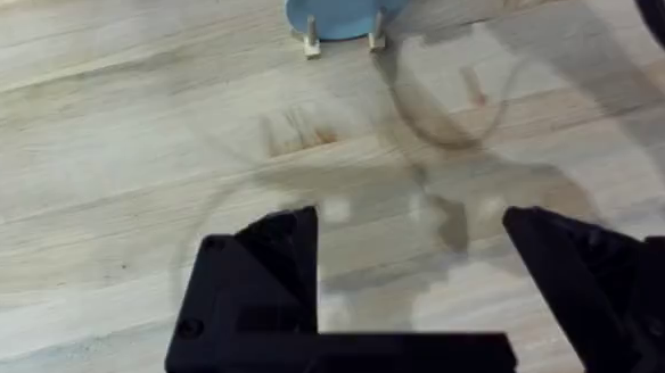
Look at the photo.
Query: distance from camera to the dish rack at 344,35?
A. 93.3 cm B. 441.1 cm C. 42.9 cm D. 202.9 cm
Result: C.
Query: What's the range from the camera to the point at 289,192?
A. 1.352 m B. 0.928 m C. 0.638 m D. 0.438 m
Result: D.
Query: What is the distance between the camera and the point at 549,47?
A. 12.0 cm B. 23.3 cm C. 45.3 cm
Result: C.
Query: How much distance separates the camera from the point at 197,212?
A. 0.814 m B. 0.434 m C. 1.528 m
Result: B.
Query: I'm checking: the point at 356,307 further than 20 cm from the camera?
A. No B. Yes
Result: B.
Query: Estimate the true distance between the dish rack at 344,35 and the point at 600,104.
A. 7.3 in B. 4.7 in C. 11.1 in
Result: C.
